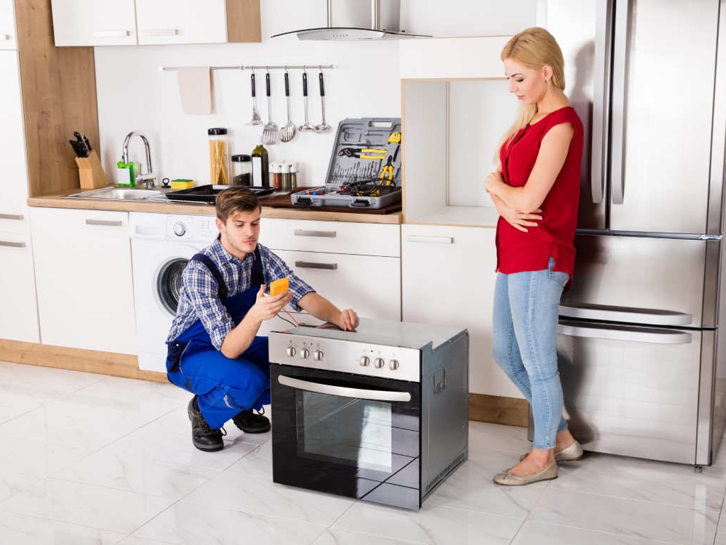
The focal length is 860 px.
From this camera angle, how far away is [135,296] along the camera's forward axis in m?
3.82

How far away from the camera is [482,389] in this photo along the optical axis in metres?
3.33

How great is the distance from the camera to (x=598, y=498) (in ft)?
8.90

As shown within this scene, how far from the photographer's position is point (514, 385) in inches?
128

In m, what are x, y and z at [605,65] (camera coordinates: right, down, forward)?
(0.77, -0.65, 2.70)

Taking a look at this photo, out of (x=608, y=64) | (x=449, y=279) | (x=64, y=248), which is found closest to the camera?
(x=608, y=64)

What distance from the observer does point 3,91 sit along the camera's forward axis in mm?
3954

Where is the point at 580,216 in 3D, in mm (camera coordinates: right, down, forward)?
(727, -189, 2862)

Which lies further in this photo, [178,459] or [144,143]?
[144,143]

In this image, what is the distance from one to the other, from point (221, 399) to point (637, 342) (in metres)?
1.45

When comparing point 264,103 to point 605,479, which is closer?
point 605,479

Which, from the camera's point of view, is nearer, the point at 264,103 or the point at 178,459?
the point at 178,459

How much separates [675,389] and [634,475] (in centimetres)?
32

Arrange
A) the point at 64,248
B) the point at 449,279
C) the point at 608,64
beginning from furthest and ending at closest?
the point at 64,248 > the point at 449,279 > the point at 608,64

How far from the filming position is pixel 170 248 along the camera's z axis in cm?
368

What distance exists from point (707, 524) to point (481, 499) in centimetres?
67

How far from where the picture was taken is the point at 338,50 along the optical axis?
3835 mm

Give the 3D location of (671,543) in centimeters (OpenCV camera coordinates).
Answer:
(87, 77, 242)

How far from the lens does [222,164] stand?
412 centimetres

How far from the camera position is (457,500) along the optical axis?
2.73 metres

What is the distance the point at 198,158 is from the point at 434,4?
1405 millimetres

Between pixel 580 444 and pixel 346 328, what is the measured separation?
0.95m

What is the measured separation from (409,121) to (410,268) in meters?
0.56
